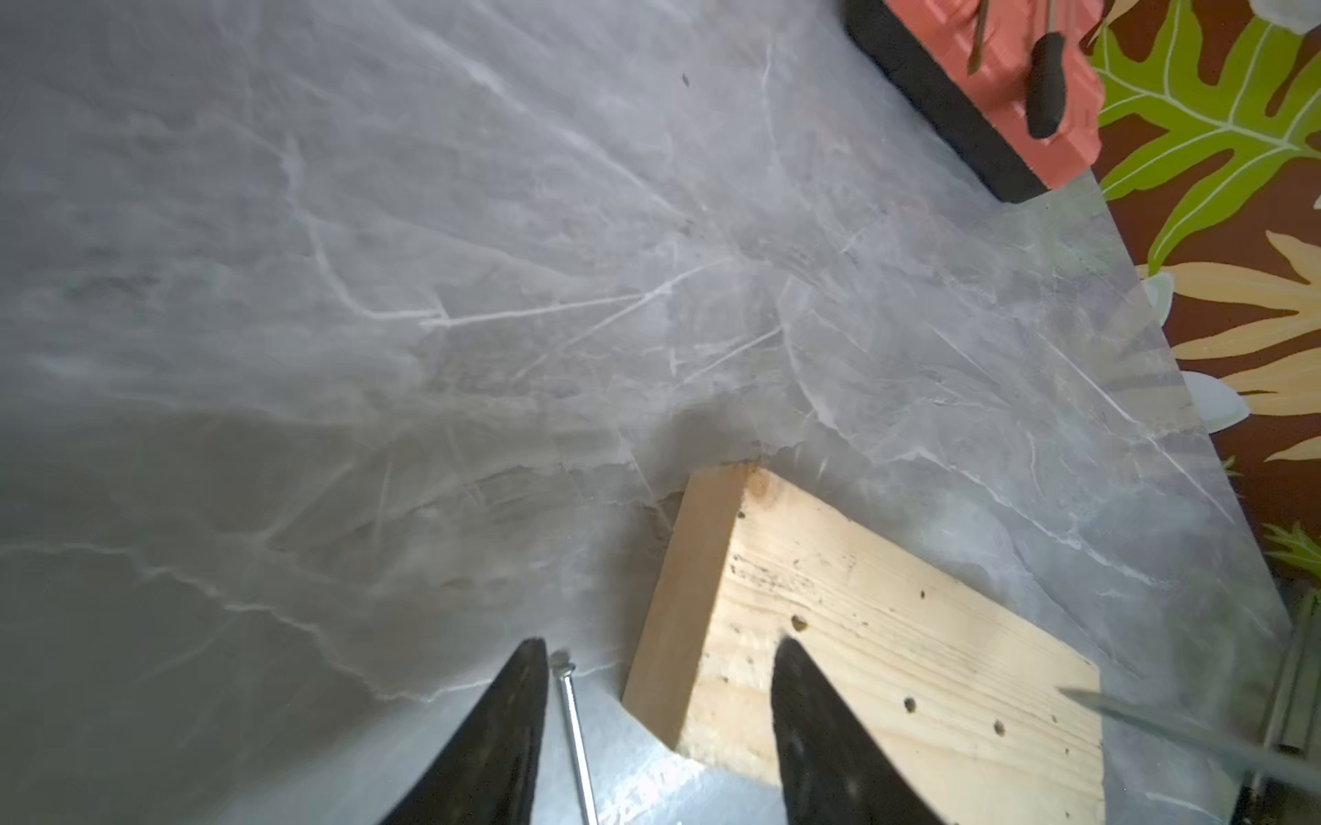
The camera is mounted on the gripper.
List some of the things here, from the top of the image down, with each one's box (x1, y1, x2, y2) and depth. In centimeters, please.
- black handled tool: [1026, 0, 1066, 140], 26.4 cm
- wooden block: [623, 464, 1104, 825], 16.7 cm
- metal nail: [554, 661, 598, 825], 14.7 cm

